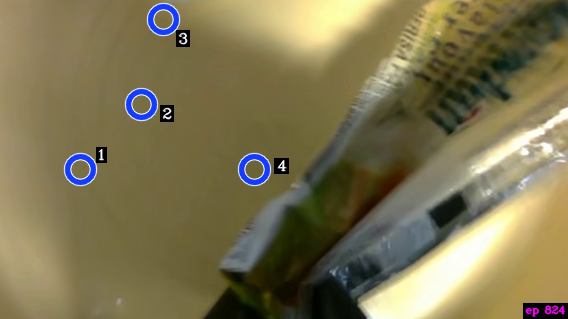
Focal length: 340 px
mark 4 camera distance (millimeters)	97
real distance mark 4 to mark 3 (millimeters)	49
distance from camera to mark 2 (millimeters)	95
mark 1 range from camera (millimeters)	95
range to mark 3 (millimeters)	94
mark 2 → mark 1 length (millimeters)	25
